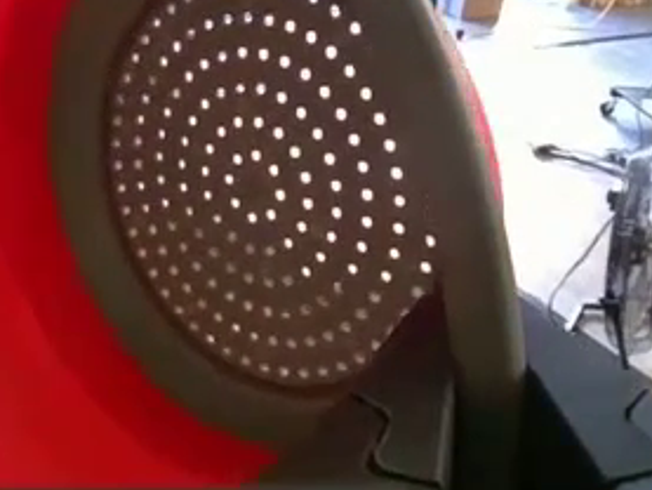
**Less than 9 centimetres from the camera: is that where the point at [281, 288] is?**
no

